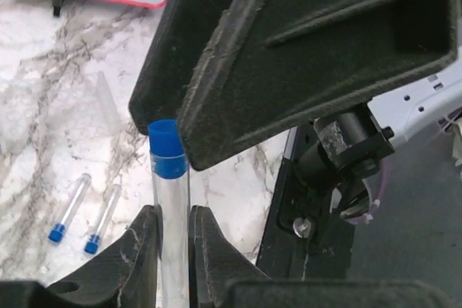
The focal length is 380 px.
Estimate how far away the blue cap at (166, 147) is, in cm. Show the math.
True size ≈ 1.9 cm
Opposite edges: (163, 119), (171, 178)
Apparent size = √((171 - 163)² + (178 - 119)²) = 60 px
Distance from the camera = focal length · true size / apparent size = 380 · 1.9 / 60 = 12.0 cm
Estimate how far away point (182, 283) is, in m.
0.148
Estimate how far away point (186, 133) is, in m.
0.098
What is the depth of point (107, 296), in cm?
6.3
